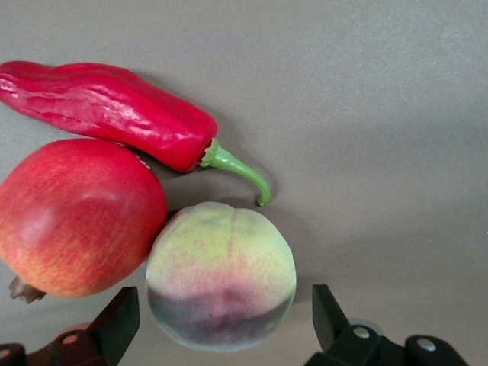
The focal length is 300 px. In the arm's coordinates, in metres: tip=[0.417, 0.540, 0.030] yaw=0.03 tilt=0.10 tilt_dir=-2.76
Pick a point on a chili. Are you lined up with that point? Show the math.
Chili: pixel (99, 101)
Where the gripper would land: (226, 291)
Offset right in the image ~ -0.057 m
Offset up in the image ~ 0.104 m
Image right, in the arm's axes = (cos(yaw), sin(yaw)) = (cos(0.03), sin(0.03)) = (1.000, 0.030)
Image up, in the arm's axes = (-sin(yaw), cos(yaw)) = (-0.030, 1.000)
Move = offset right * image right + offset up * image up = -0.057 * (1.000, 0.030) + 0.104 * (-0.030, 1.000) = (-0.060, 0.102) m
Target = tip + move = (0.417, 0.540) + (-0.060, 0.102) = (0.357, 0.642) m
Distance to move = sqrt((-0.060)**2 + 0.102**2) = 0.118 m
Lined up (within 0.02 m)? 0.118 >= 0.02, so no
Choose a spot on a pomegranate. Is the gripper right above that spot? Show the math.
Pomegranate: pixel (84, 205)
Where the gripper would land: (226, 291)
Offset right in the image ~ -0.050 m
Offset up in the image ~ 0.059 m
Image right, in the arm's axes = (cos(yaw), sin(yaw)) = (cos(0.03), sin(0.03)) = (1.000, 0.030)
Image up, in the arm's axes = (-sin(yaw), cos(yaw)) = (-0.030, 1.000)
Move = offset right * image right + offset up * image up = -0.050 * (1.000, 0.030) + 0.059 * (-0.030, 1.000) = (-0.052, 0.057) m
Target = tip + move = (0.417, 0.540) + (-0.052, 0.057) = (0.365, 0.597) m
Distance to move = sqrt((-0.052)**2 + 0.057**2) = 0.077 m
Lined up (within 0.02 m)? 0.077 >= 0.02, so no
